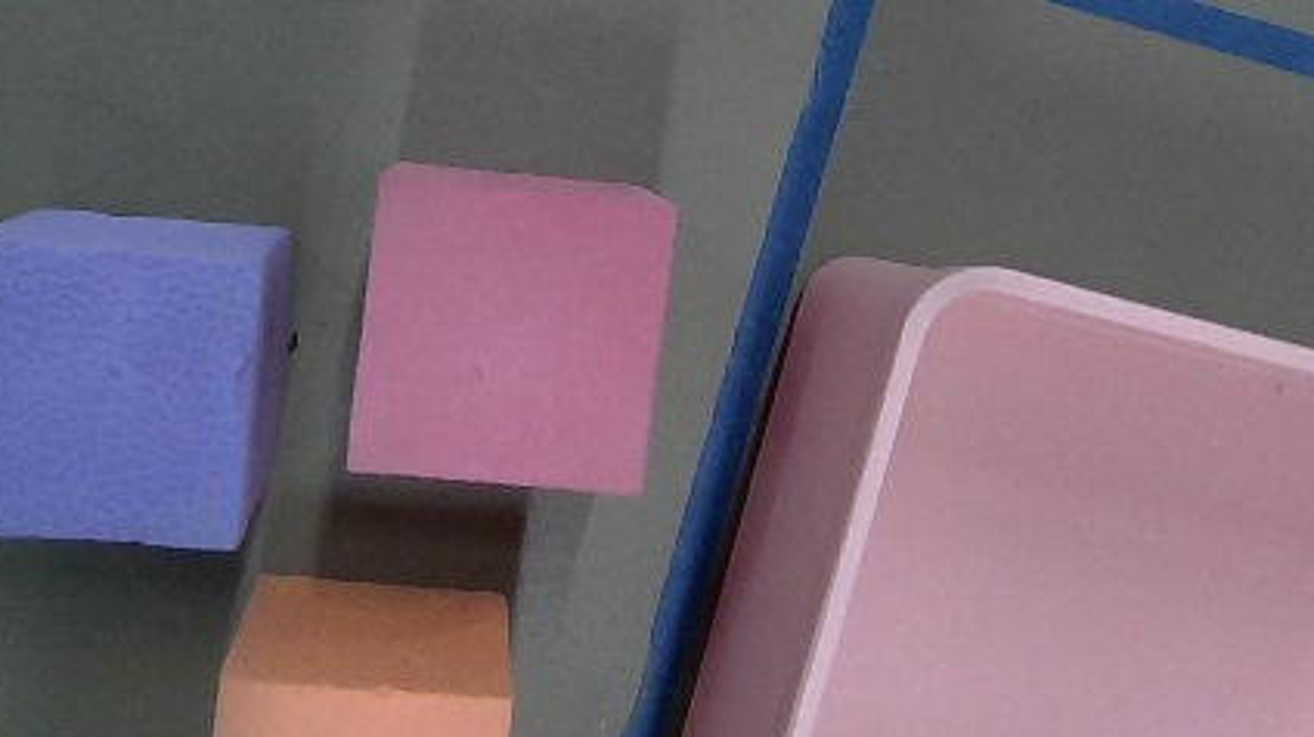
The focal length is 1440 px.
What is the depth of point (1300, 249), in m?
0.356
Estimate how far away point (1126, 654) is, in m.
0.353
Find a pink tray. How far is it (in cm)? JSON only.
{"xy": [1129, 608], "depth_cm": 35.3}
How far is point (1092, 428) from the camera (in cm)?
34.9
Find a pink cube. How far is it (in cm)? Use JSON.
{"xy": [519, 283], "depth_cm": 28.4}
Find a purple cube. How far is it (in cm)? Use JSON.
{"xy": [119, 366], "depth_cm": 27.9}
